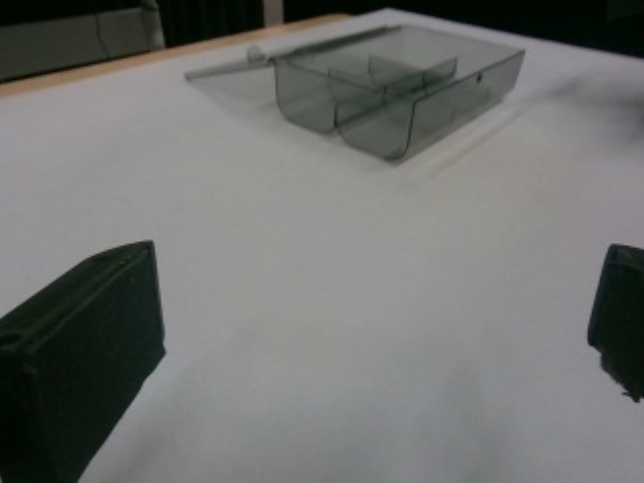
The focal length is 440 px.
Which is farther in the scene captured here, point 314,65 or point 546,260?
point 314,65

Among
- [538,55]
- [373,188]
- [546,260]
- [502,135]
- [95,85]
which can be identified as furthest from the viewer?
[538,55]

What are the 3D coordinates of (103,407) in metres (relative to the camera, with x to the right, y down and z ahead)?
(-0.036, 0.027, 0.072)

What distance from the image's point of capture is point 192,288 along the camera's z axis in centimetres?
20.2

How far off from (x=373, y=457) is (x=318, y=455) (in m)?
0.018

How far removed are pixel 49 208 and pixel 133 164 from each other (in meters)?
0.060

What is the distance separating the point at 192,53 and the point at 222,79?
0.317 ft

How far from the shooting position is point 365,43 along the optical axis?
0.399 m

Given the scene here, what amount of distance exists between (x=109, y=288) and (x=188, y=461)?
3.66 inches

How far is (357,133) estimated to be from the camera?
0.310 m

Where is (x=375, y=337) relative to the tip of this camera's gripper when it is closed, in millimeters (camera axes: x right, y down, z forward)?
(9, 32, 69)

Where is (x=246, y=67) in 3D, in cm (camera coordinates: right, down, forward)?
(-7.7, -17.8, 44.9)

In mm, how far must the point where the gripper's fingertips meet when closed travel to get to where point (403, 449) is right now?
71

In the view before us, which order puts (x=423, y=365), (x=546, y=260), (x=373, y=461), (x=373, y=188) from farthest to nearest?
(x=373, y=188) > (x=546, y=260) > (x=423, y=365) > (x=373, y=461)

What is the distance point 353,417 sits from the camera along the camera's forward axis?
154 millimetres

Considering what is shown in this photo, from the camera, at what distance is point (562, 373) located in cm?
16.9

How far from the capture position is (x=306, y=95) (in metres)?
0.319

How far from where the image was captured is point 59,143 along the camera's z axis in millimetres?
310

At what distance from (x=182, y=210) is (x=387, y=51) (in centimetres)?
28.2

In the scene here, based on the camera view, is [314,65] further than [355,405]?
Yes

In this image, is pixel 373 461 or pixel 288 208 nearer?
pixel 373 461

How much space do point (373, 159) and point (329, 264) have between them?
0.371 feet

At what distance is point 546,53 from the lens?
53.2 cm

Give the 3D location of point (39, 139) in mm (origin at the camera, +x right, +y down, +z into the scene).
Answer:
(-201, -72, 314)

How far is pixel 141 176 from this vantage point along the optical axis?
0.915 ft

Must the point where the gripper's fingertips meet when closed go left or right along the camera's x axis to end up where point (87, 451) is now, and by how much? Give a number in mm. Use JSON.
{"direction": "left", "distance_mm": 49}

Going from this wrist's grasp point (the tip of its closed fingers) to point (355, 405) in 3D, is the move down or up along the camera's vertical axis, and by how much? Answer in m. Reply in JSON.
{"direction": "down", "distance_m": 0.052}
